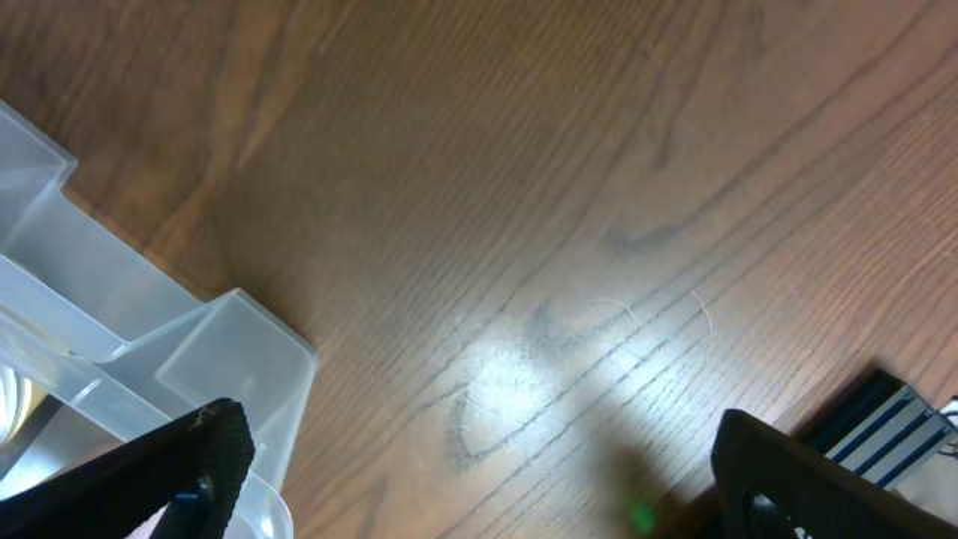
lateral correction for the container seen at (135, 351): Left.
tool tip to the container along axis: 0.163 metres.
